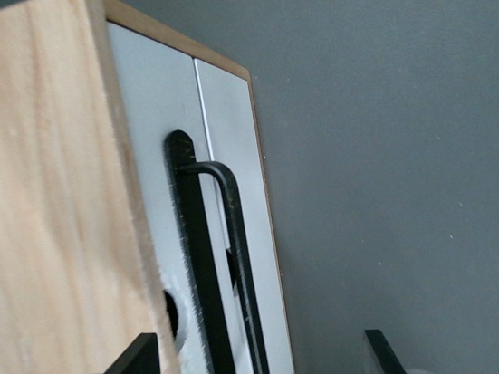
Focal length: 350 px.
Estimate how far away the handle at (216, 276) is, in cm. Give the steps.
Actual size ≈ 3.6 cm
Opposite edges: (195, 280), (251, 270)
Size in the image = sqrt((251 - 195)^2 + (280 - 270)^2) = 57 px
Depth = focal length * actual size / size in the image = 350 * 3.6 / 57 = 22.1 cm
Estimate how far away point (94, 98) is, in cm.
16.5
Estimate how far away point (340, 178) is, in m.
0.355
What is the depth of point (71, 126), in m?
0.171
